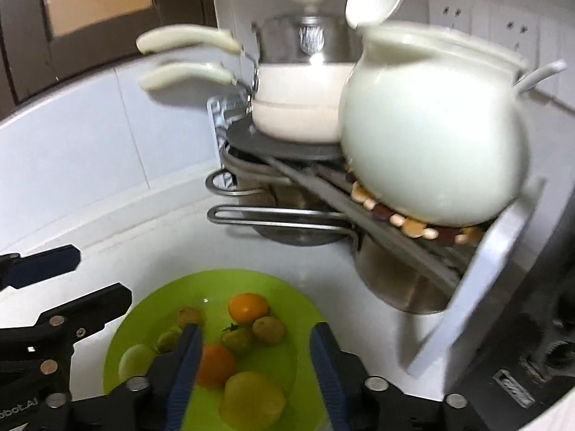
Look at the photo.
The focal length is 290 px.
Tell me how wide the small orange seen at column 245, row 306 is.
0.04 m
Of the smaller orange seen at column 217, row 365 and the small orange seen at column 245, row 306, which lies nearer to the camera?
the smaller orange
